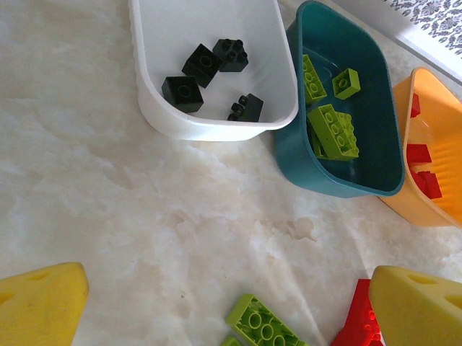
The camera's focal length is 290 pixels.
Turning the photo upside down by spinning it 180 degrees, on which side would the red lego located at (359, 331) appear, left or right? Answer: left
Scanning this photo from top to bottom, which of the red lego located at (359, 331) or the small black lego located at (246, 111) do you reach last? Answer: the red lego
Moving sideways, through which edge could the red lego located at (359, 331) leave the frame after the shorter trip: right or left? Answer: right
